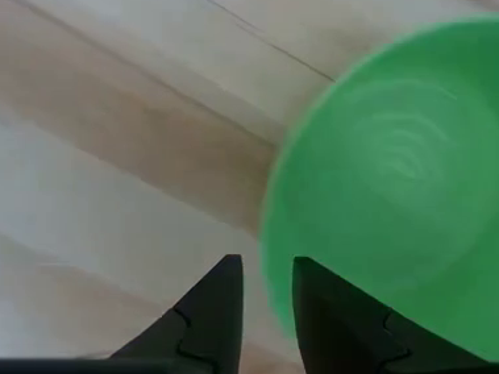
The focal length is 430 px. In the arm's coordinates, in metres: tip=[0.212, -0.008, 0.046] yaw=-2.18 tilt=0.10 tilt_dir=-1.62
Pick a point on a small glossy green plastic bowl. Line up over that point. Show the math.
Small glossy green plastic bowl: pixel (454, 194)
Spot straight below the gripper: (243, 196)
Gap right in the image ≈ 0.085 m
Gap up in the image ≈ 0.000 m
Image right, in the arm's axes = (cos(yaw), sin(yaw)) = (cos(-2.18), sin(-2.18)) = (-0.572, -0.820)
Image up, in the arm's axes = (-sin(yaw), cos(yaw)) = (0.820, -0.572)
Move = gap right · image right + gap up · image up = 0.085 · (-0.572, -0.820) + 0.000 · (0.820, -0.572) = (-0.049, -0.070) m
Goal = tip + move = (0.212, -0.008) + (-0.049, -0.070) = (0.163, -0.078) m
Distance to move = √((-0.049)² + (-0.070)²) = 0.085 m
Lined up before the move (within 0.02 m)? 0.085 ≥ 0.02, so no
